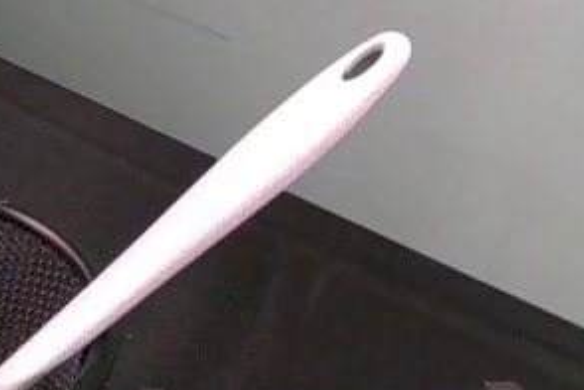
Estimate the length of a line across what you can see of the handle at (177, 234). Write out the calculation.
True span ≈ 1.2 cm
Opposite edges: (161, 217), (196, 256)
Apparent span = sqrt((196 - 161)^2 + (256 - 217)^2) = 52 px
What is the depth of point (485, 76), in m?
0.705
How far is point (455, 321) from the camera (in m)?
0.387
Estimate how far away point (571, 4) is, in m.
0.662
